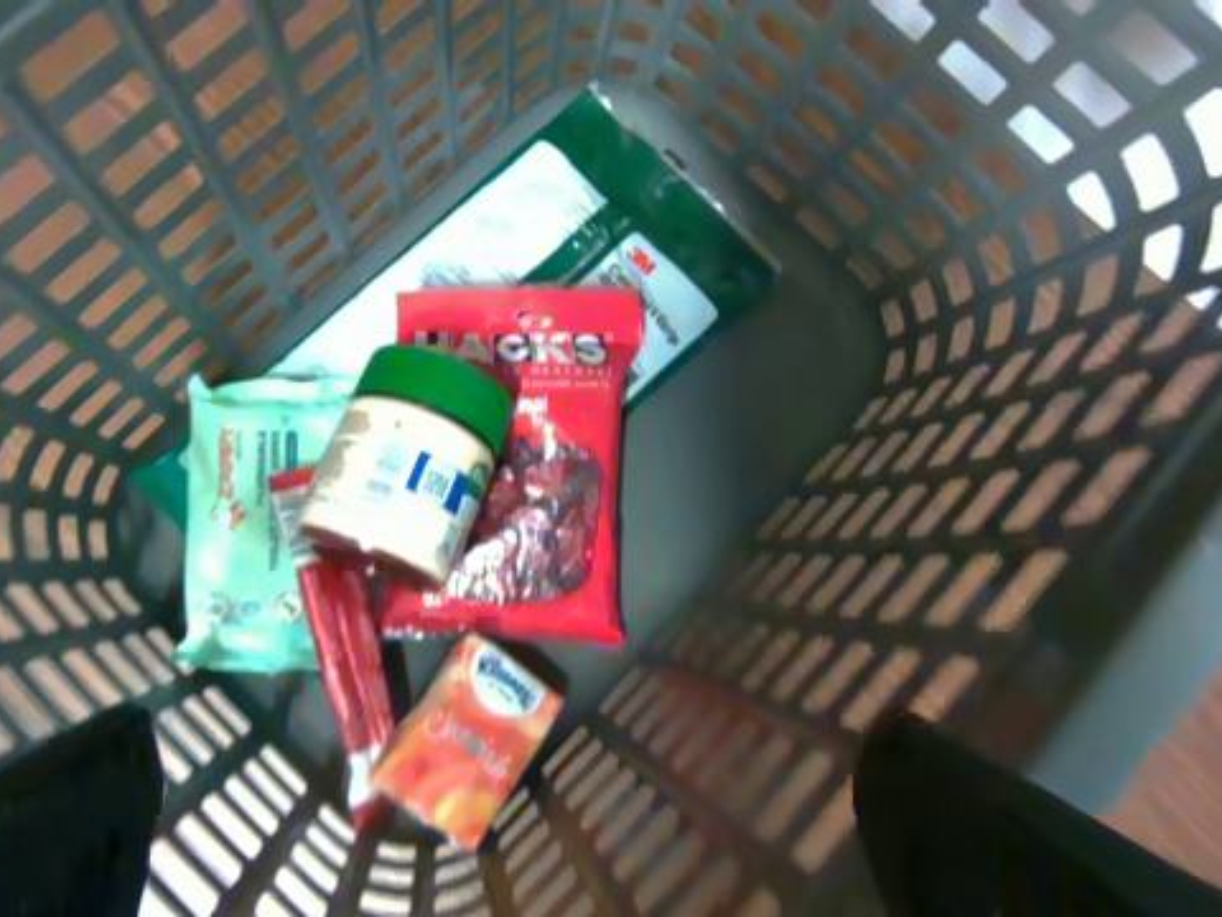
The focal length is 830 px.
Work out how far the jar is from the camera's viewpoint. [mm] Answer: 314 mm
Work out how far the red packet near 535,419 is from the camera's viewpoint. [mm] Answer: 371 mm
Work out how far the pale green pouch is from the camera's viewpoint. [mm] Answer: 359 mm
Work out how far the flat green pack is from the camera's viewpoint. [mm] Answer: 419 mm
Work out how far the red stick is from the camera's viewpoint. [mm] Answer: 355 mm
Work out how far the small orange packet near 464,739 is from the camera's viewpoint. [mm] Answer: 344 mm
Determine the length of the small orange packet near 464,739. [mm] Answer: 77 mm
